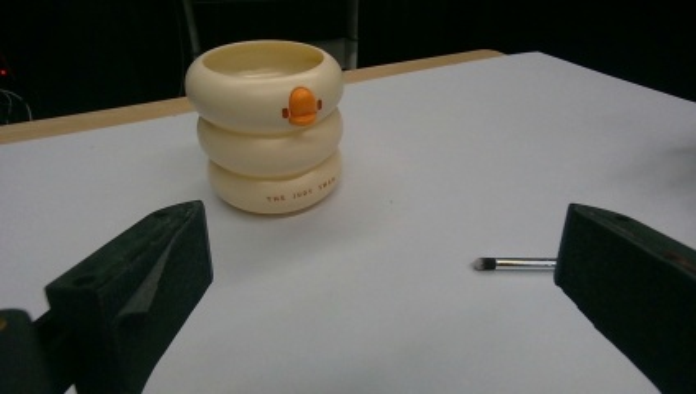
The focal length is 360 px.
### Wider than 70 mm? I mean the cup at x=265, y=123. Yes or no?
Yes

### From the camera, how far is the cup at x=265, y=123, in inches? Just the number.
8.2

